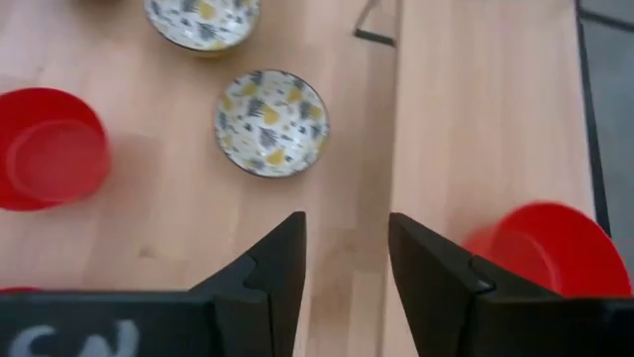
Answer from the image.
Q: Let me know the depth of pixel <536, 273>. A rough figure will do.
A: ~26cm
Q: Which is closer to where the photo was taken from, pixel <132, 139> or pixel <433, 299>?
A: Pixel <433, 299>
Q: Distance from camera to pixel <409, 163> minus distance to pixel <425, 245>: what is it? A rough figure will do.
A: ~19cm
